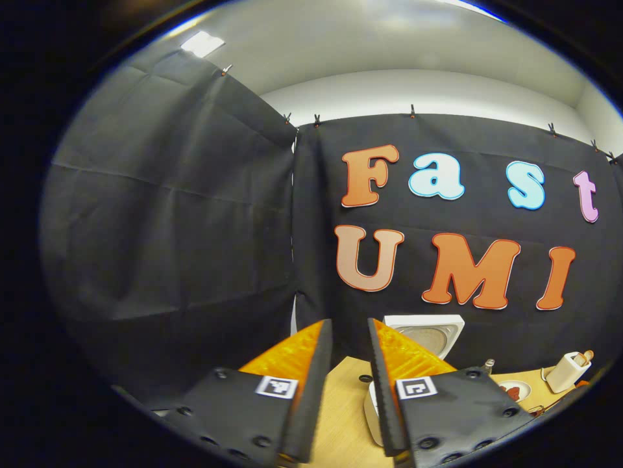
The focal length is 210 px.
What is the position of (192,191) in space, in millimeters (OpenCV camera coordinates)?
(-419, -164, 624)

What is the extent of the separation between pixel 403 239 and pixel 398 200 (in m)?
0.191

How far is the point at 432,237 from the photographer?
70.3cm

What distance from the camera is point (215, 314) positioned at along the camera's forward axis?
0.650 meters

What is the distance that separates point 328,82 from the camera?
44.85 inches

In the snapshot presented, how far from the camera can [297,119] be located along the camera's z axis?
4.084ft

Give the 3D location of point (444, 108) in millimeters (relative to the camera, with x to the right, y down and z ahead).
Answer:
(630, -739, 704)

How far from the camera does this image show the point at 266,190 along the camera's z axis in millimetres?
950

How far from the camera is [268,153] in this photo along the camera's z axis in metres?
0.969

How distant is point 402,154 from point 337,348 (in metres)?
1.193

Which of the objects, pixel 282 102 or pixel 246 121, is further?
pixel 282 102

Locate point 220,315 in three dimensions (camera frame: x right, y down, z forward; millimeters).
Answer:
(-352, 335, 669)

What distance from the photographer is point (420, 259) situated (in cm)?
72.4

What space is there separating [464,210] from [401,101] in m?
0.767

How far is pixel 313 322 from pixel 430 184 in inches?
39.11

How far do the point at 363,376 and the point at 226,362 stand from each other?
1.846 feet

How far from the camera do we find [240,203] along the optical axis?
810mm

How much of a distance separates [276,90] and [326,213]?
136.9 centimetres

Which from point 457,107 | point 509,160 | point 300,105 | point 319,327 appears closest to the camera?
point 319,327

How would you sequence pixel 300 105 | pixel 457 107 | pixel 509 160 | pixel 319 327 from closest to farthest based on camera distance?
pixel 319 327
pixel 509 160
pixel 457 107
pixel 300 105

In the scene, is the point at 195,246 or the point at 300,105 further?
the point at 300,105

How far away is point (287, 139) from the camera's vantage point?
3.608 feet

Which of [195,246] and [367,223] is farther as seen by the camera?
[367,223]
